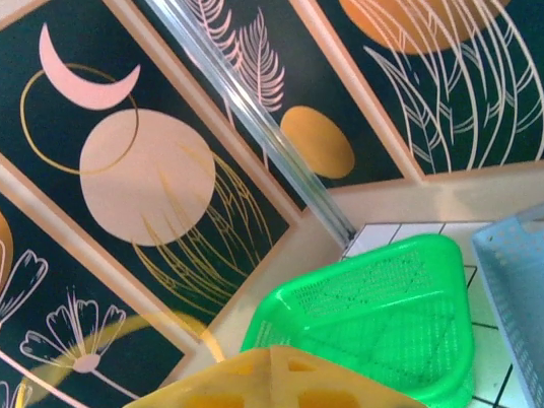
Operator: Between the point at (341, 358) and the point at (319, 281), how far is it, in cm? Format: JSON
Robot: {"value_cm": 13.3}
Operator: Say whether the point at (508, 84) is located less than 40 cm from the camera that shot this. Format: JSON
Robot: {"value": false}
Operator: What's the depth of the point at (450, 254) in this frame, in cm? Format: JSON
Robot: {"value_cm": 54.9}
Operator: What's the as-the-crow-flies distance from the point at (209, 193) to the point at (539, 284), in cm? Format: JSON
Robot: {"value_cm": 56.4}
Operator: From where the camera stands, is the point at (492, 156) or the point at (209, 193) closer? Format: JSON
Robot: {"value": "point at (492, 156)"}
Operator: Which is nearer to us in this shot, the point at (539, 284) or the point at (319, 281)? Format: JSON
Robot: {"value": "point at (539, 284)"}
